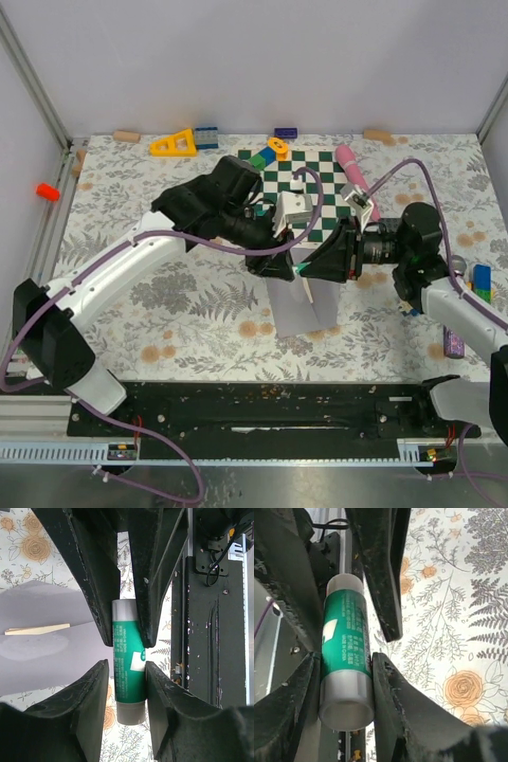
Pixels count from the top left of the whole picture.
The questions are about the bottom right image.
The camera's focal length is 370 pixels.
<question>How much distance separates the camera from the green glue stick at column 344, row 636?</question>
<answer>5.6 inches</answer>
